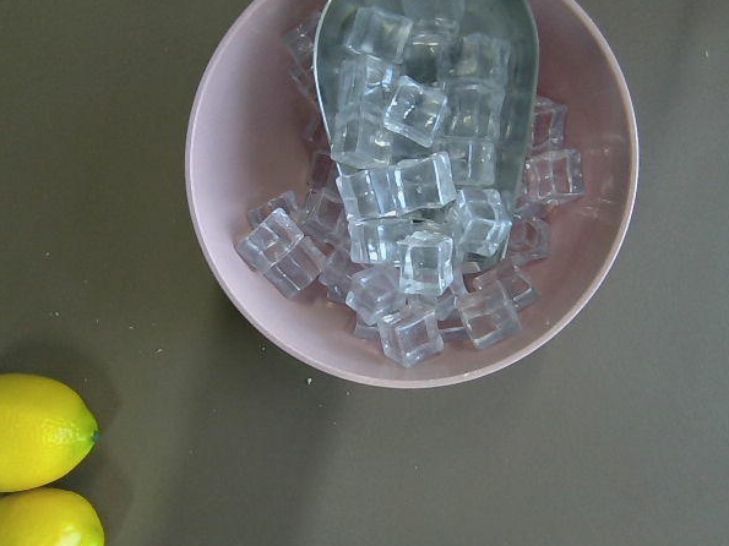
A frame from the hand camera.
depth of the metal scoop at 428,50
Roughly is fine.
In camera coordinates, the metal scoop at 428,50 has a depth of 258 mm.
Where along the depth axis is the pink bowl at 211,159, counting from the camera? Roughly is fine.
The photo places the pink bowl at 211,159 at a depth of 270 mm.
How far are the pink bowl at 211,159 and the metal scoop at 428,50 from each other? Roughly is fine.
Taking depth into account, the pink bowl at 211,159 and the metal scoop at 428,50 are 113 mm apart.
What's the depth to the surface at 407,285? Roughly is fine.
Looking through the camera, the surface at 407,285 is about 259 mm away.
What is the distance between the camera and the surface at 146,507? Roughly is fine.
Relative to the camera, the surface at 146,507 sits at a depth of 365 mm.
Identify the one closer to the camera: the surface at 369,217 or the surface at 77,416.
Of the two, the surface at 369,217 and the surface at 77,416, the one nearest the camera is the surface at 369,217.
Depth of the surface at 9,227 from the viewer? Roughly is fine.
By my estimate, the surface at 9,227 is 369 mm from the camera.
